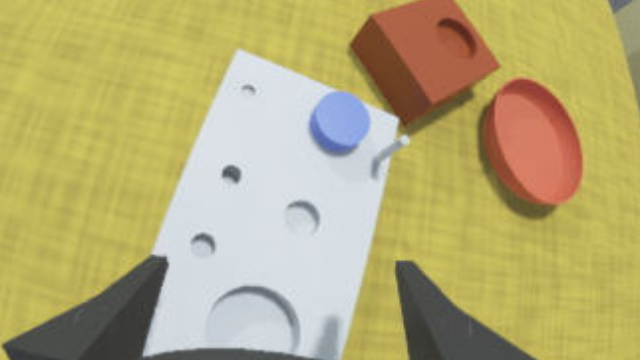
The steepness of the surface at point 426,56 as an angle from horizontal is 0 degrees.
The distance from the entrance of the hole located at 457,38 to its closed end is 0.8 centimeters.
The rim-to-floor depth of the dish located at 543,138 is 1.6 centimeters.
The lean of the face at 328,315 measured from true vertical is 90 degrees.
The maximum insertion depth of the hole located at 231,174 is 1.0 centimeters.
